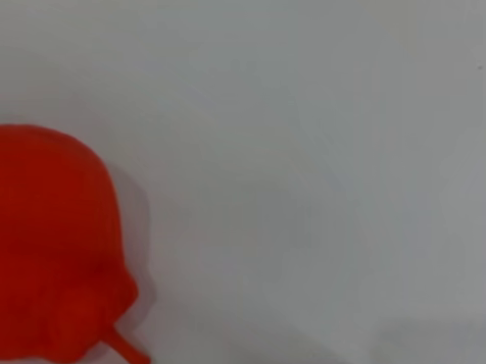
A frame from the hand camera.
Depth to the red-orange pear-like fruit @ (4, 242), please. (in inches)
7.7
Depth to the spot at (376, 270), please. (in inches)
10.3
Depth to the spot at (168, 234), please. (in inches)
10.0
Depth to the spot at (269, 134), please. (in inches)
10.9
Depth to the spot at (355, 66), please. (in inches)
11.8
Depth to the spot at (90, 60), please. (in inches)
11.0
